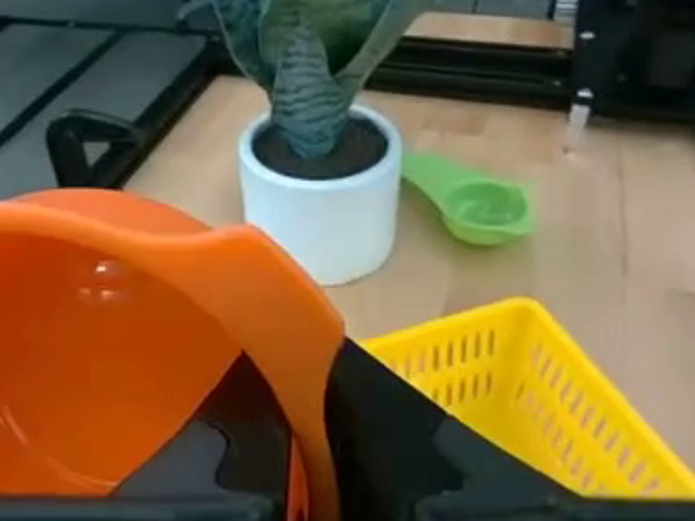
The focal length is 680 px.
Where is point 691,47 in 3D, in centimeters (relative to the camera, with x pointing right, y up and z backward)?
(23.7, 15.0, -51.6)

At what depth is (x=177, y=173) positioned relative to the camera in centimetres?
50.2

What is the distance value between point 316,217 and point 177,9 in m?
2.95

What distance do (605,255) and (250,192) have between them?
21.8 cm

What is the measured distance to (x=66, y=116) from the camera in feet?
1.64

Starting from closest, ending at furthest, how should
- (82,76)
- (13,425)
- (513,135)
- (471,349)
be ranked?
(13,425)
(471,349)
(513,135)
(82,76)

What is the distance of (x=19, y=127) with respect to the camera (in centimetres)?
223.0

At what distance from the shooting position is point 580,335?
39.3 centimetres

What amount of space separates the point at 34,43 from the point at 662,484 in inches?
121.47

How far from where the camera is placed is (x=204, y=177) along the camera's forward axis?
500 millimetres

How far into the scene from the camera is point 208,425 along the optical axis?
0.07m

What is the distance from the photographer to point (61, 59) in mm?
2638

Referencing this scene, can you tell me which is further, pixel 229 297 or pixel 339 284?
pixel 339 284

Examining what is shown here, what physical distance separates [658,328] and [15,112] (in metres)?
2.42

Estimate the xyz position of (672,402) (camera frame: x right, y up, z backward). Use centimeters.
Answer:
(15.5, -6.8, -36.2)

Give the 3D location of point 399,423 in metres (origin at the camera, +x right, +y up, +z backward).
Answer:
(0.005, -0.017, -0.076)

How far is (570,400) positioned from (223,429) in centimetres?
26.5

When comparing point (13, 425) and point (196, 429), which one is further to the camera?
point (13, 425)

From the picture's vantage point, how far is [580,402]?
30.5cm

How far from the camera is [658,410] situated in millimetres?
358

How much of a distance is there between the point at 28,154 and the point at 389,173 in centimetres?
204.4

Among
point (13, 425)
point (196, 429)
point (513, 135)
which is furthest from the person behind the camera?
point (513, 135)

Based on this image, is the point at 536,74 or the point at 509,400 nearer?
the point at 509,400
